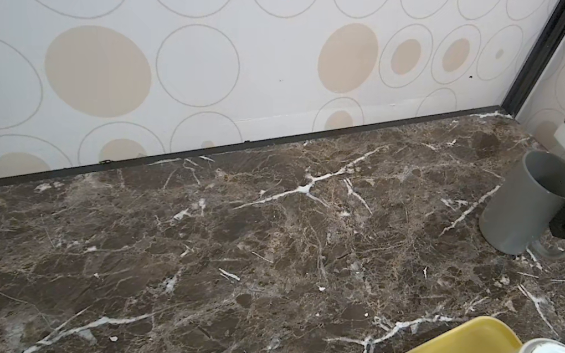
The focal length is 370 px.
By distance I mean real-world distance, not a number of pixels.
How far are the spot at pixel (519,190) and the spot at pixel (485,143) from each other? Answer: 25.5 centimetres
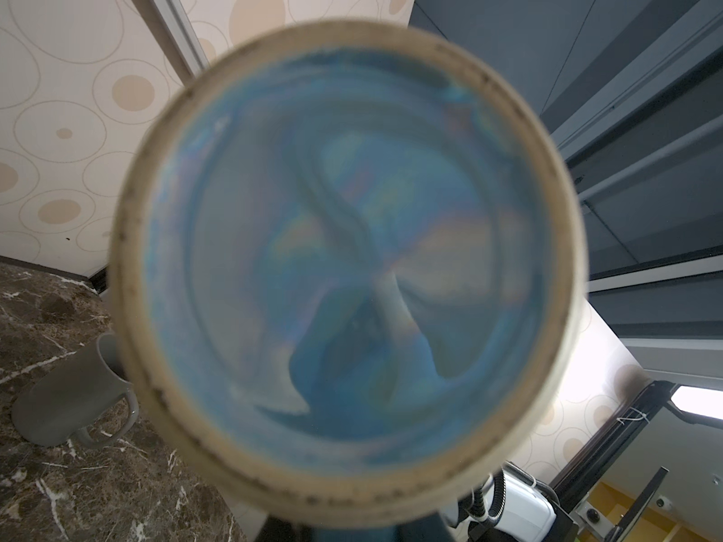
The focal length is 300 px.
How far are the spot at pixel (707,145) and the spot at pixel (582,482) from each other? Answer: 242.2 centimetres
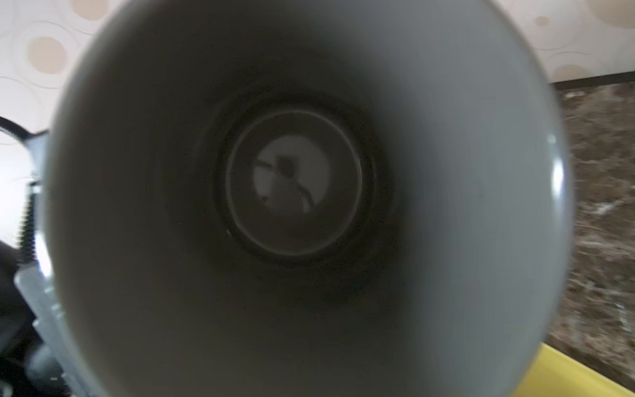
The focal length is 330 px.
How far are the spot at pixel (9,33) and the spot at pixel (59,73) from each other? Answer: 8.6 centimetres
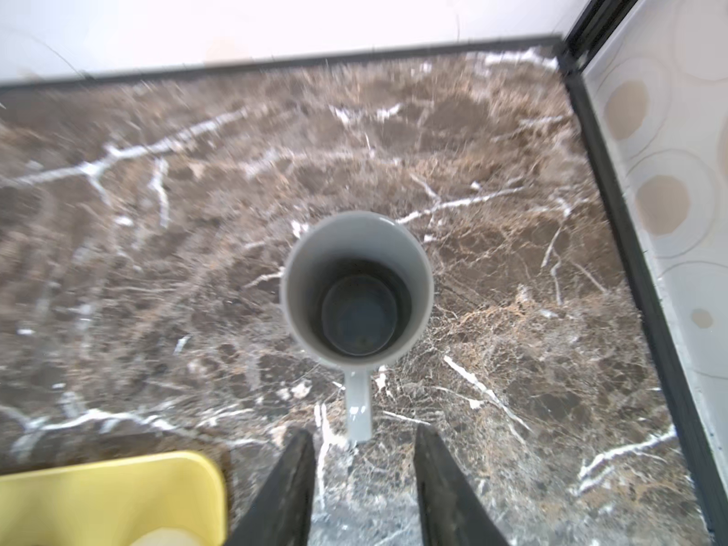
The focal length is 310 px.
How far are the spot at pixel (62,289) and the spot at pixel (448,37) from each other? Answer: 47.2 centimetres
